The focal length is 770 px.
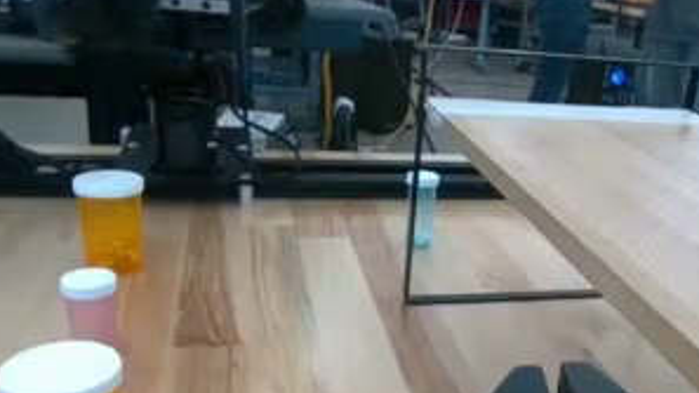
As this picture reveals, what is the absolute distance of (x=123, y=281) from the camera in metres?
0.569

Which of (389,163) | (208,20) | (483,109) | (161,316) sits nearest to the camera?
(483,109)

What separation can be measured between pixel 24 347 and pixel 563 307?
35.7cm

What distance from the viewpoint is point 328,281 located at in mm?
580

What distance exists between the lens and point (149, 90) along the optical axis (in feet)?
2.393

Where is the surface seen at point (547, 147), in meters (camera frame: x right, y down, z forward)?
(0.105, -0.026, 0.399)

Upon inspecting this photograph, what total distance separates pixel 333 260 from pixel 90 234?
176 millimetres

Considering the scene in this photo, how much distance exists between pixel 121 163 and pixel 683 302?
62.5cm

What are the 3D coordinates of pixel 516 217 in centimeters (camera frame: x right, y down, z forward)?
(16.7, 2.1, 74.6)

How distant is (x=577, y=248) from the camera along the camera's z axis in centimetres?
26.3

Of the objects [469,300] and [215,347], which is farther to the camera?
[469,300]

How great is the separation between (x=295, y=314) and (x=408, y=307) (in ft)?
0.263

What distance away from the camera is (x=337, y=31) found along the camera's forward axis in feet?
3.749

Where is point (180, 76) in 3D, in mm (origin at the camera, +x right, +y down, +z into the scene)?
(-145, -103, 718)

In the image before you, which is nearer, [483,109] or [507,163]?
[507,163]

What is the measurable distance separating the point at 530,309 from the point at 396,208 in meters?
0.236

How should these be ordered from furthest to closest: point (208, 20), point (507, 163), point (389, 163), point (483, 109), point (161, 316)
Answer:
1. point (389, 163)
2. point (208, 20)
3. point (161, 316)
4. point (483, 109)
5. point (507, 163)

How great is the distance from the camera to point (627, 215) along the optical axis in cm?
29.0

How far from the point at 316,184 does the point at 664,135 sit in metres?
0.399

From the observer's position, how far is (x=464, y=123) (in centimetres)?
43.6

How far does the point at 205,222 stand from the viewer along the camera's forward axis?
27.28 inches

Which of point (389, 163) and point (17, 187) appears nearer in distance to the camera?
point (17, 187)

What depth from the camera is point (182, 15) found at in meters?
0.573
